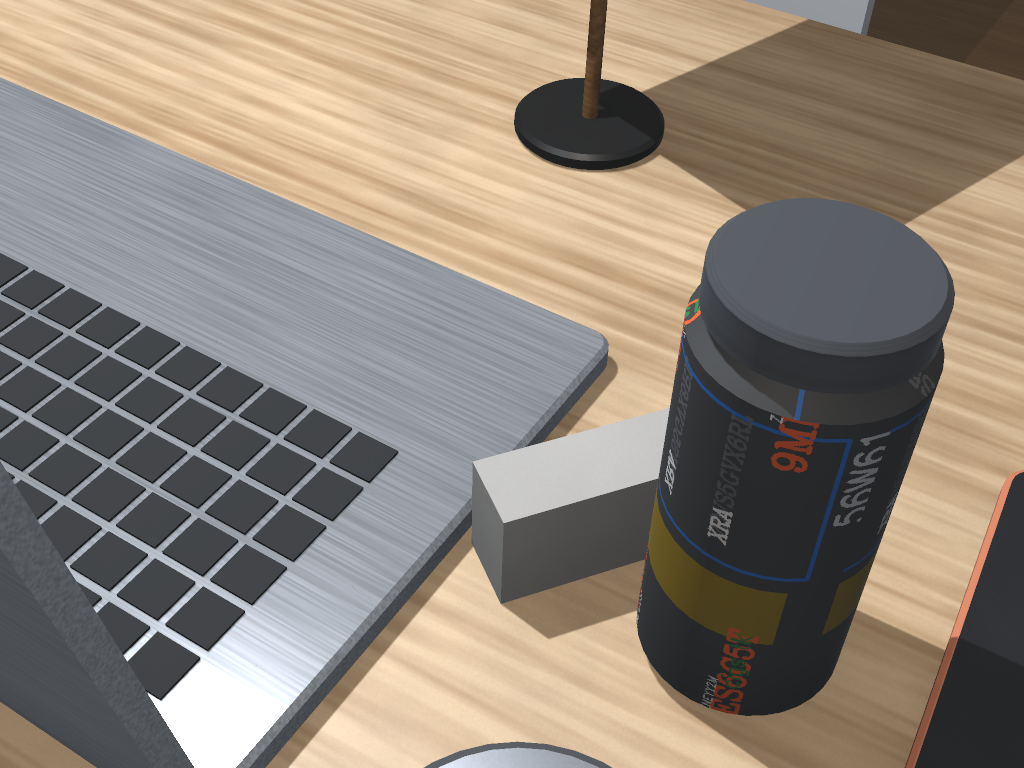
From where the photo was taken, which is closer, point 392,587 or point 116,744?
point 116,744

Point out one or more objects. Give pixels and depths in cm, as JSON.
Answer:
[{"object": "block", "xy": [567, 506], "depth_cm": 36.9}]

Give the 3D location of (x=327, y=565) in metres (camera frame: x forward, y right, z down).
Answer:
(0.384, -0.056, 0.055)

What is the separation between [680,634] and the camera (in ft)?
1.137

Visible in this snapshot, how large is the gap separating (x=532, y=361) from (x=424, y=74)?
0.220 metres

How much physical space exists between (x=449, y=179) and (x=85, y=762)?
293 millimetres

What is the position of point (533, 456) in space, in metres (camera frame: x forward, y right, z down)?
(0.382, 0.006, 0.022)

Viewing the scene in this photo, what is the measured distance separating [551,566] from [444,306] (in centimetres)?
12.5

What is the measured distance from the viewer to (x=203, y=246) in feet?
1.617

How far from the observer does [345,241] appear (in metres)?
0.498

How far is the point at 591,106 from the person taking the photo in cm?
56.9

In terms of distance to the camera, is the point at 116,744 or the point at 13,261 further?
the point at 13,261

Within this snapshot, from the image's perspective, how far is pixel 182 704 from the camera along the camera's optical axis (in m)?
0.348

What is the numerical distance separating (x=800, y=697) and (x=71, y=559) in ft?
0.713

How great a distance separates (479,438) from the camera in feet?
1.389

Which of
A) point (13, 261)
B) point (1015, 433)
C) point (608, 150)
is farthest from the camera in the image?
point (608, 150)

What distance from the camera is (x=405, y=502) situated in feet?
1.320

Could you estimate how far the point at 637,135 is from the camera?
0.565m
